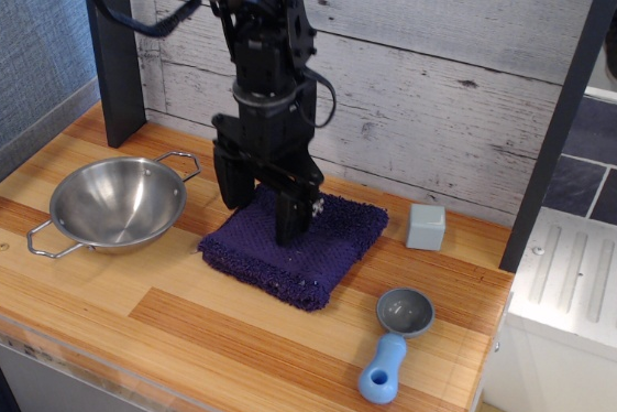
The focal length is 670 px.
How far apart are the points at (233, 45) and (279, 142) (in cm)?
6.7
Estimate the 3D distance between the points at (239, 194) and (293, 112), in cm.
9.4
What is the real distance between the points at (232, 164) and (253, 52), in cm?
10.4
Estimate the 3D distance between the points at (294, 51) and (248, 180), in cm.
13.3
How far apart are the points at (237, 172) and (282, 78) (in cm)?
10.5
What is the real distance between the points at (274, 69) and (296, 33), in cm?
2.4
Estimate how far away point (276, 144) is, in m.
0.433
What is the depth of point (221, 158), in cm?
47.2
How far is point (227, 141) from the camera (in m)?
0.472
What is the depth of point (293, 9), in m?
0.364
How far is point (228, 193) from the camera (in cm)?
49.3
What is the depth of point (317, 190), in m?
0.446
